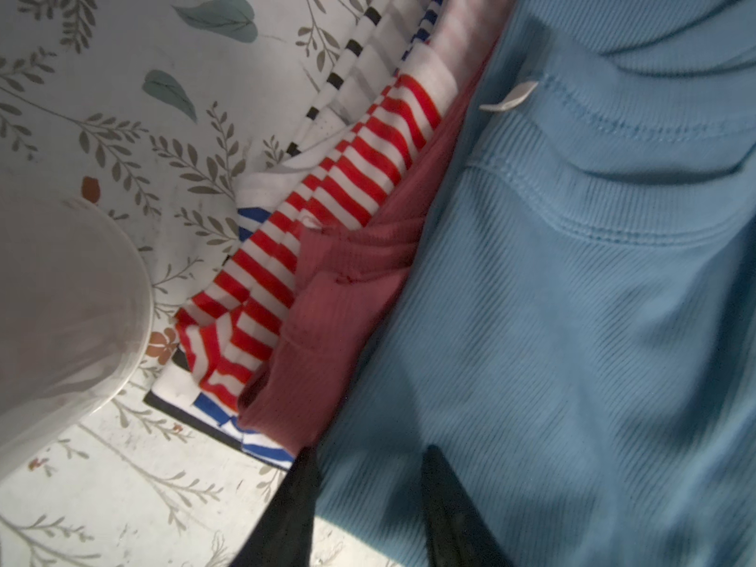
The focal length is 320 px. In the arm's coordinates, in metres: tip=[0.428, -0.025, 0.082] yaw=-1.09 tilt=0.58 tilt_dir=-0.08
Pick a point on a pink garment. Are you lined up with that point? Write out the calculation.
Pink garment: pixel (297, 412)
Spot straight below the gripper: (368, 462)
Gap right in the picture ≈ -0.021 m
Gap up in the picture ≈ 0.016 m
Picture right, in the arm's axes = (cos(yaw), sin(yaw)) = (cos(-1.09), sin(-1.09)) = (0.462, -0.887)
Picture up, in the arm's axes = (-sin(yaw), cos(yaw)) = (0.887, 0.462)
Move = gap right × picture right + gap up × picture up = -0.021 × (0.462, -0.887) + 0.016 × (0.887, 0.462) = (0.004, 0.026) m
New position = tip + move = (0.428, -0.025) + (0.004, 0.026) = (0.432, 0.001) m
Distance to move = √(0.004² + 0.026²) = 0.026 m
Lined up (within 0.02 m)? 0.026 ≥ 0.02, so no
